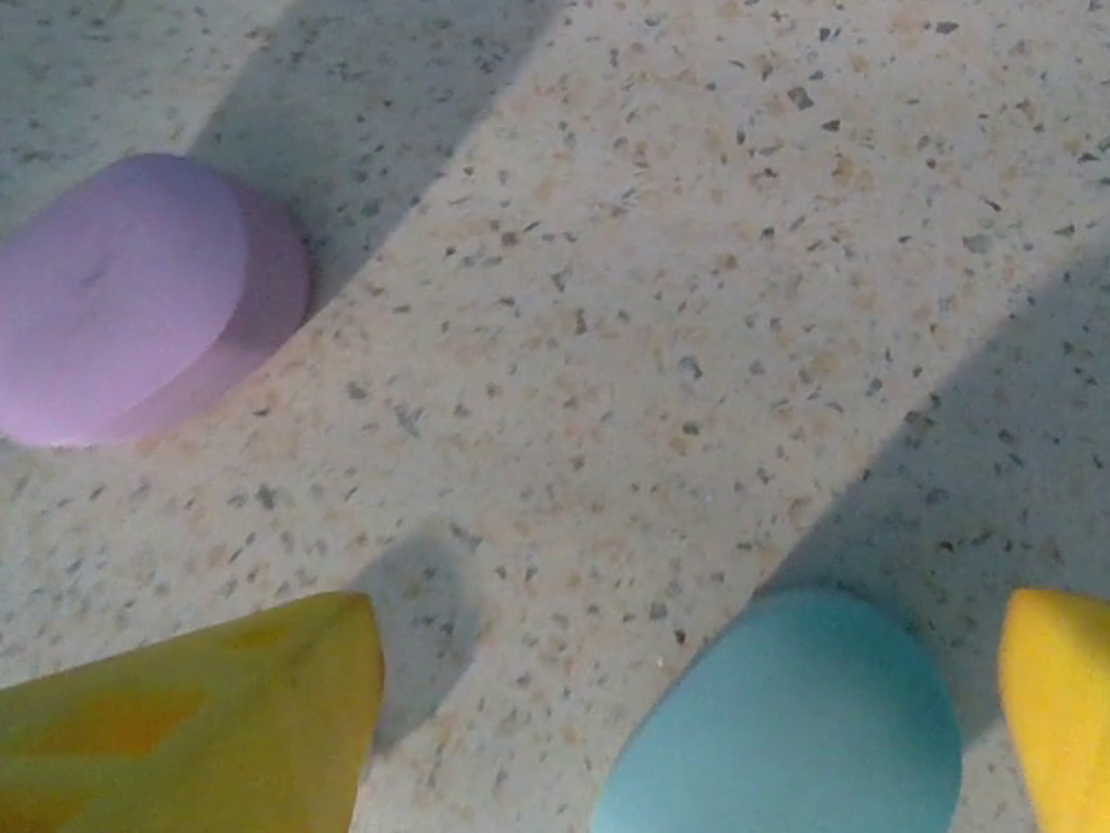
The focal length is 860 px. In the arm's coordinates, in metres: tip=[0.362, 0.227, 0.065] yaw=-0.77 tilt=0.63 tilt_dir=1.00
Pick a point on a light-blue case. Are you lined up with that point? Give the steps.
Light-blue case: at (777, 724)
Where the gripper would land, going straight down: (734, 571)
Gap right in the image ~ 0.008 m
Gap up in the image ~ -0.017 m
Image right, in the arm's axes = (cos(yaw), sin(yaw)) = (cos(-0.77), sin(-0.77)) = (0.718, -0.696)
Image up, in the arm's axes = (-sin(yaw), cos(yaw)) = (0.696, 0.718)
Move = gap right * image right + gap up * image up = 0.008 * (0.718, -0.696) + (-0.017) * (0.696, 0.718) = (-0.006, -0.018) m
New position = tip + move = (0.362, 0.227) + (-0.006, -0.018) = (0.356, 0.209) m
Distance to move = sqrt((-0.006)**2 + (-0.018)**2) = 0.019 m
Lined up (within 0.02 m)? 0.019 < 0.02, so yes
